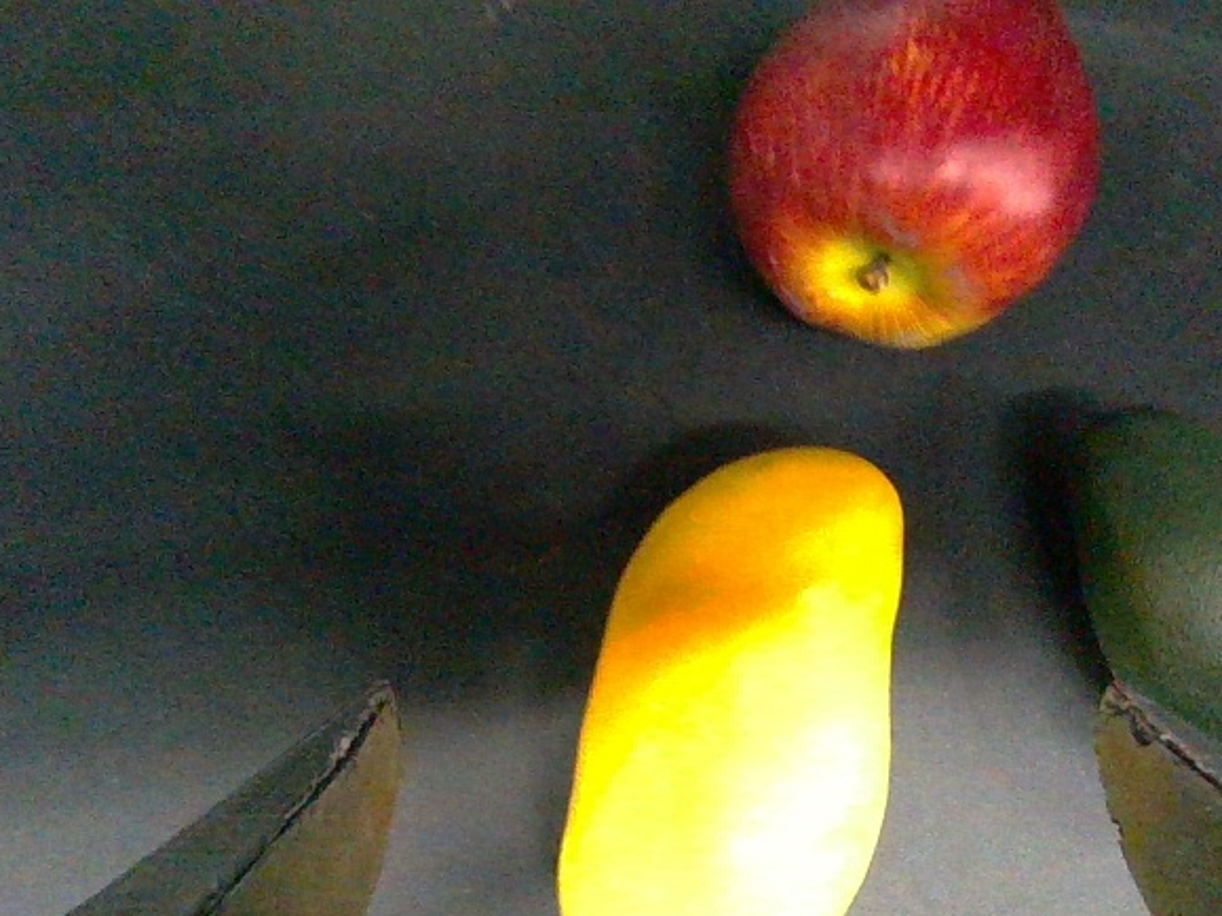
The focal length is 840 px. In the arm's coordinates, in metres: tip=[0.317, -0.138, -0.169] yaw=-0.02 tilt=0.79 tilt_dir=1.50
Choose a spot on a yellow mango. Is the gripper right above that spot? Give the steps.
Yellow mango: at (737, 729)
Where the gripper would land: (696, 715)
Gap right in the image ≈ 0.007 m
Gap up in the image ≈ -0.002 m
Image right, in the arm's axes = (cos(yaw), sin(yaw)) = (cos(-0.02), sin(-0.02)) = (1.000, -0.020)
Image up, in the arm's axes = (-sin(yaw), cos(yaw)) = (0.020, 1.000)
Move = gap right * image right + gap up * image up = 0.007 * (1.000, -0.020) + (-0.002) * (0.020, 1.000) = (0.007, -0.002) m
Target = tip + move = (0.317, -0.138) + (0.007, -0.002) = (0.324, -0.140) m
Length of the move = sqrt(0.007^2 + (-0.002)^2) = 0.007 m
Lined up (within 0.02 m)? 0.007 < 0.02, so yes
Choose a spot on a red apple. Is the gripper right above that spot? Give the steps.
Red apple: at (917, 159)
Where the gripper would land: (696, 715)
Gap right in the image ≈ 0.036 m
Gap up in the image ≈ 0.093 m
Image right, in the arm's axes = (cos(yaw), sin(yaw)) = (cos(-0.02), sin(-0.02)) = (1.000, -0.020)
Image up, in the arm's axes = (-sin(yaw), cos(yaw)) = (0.020, 1.000)
Move = gap right * image right + gap up * image up = 0.036 * (1.000, -0.020) + 0.093 * (0.020, 1.000) = (0.038, 0.092) m
Target = tip + move = (0.317, -0.138) + (0.038, 0.092) = (0.355, -0.046) m
Length of the move = sqrt(0.038^2 + 0.092^2) = 0.100 m
Lined up (within 0.02 m)? 0.100 >= 0.02, so no
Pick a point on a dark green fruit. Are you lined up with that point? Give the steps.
Dark green fruit: at (1212, 581)
Where the gripper would land: (696, 715)
Gap right in the image ≈ 0.100 m
Gap up in the image ≈ 0.026 m
Image right, in the arm's axes = (cos(yaw), sin(yaw)) = (cos(-0.02), sin(-0.02)) = (1.000, -0.020)
Image up, in the arm's axes = (-sin(yaw), cos(yaw)) = (0.020, 1.000)
Move = gap right * image right + gap up * image up = 0.100 * (1.000, -0.020) + 0.026 * (0.020, 1.000) = (0.101, 0.024) m
Target = tip + move = (0.317, -0.138) + (0.101, 0.024) = (0.418, -0.114) m
Length of the move = sqrt(0.101^2 + 0.024^2) = 0.104 m
Lined up (within 0.02 m)? 0.104 >= 0.02, so no
